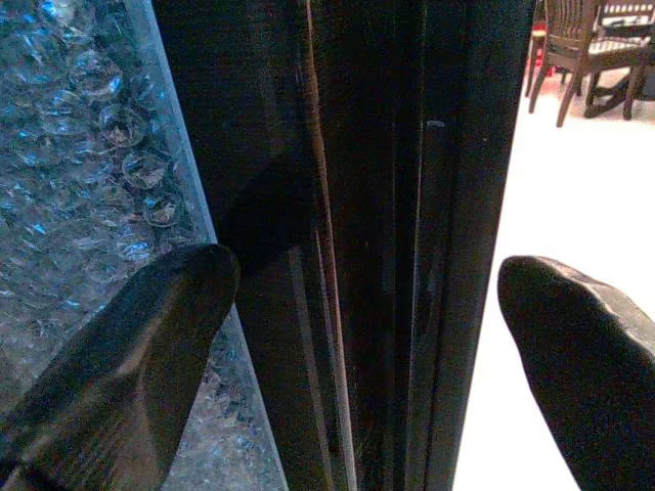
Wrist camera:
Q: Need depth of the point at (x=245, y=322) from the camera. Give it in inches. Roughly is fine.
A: 5 in
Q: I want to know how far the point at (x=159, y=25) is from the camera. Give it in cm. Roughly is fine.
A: 8 cm
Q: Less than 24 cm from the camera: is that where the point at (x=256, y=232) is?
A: yes
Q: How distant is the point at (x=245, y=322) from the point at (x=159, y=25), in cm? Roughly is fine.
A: 8 cm
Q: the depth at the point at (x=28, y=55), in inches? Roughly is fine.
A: 3 in
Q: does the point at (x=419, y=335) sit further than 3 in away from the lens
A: yes
